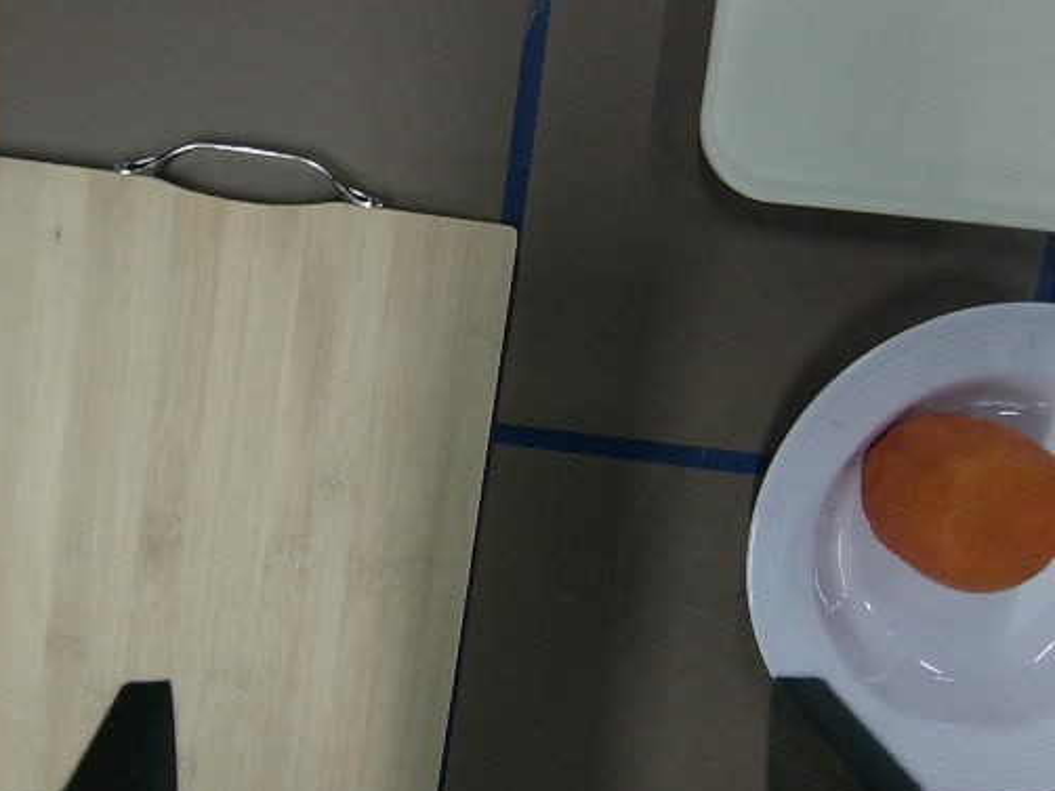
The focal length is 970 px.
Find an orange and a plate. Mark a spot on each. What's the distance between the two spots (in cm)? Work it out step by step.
Orange: at (959, 487), depth ≈ 38.0 cm
Plate: at (944, 670), depth ≈ 45.0 cm
Gap across the image ≈ 10.1 cm
Depth gap = 45.0 - 38.0 = 7.0 cm
Total distance = √(gap across the image² + depth gap²) = √(10.1² + 7.0²) = 12.3 cm
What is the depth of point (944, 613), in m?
0.45
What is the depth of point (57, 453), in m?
0.44
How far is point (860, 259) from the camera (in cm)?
42.9
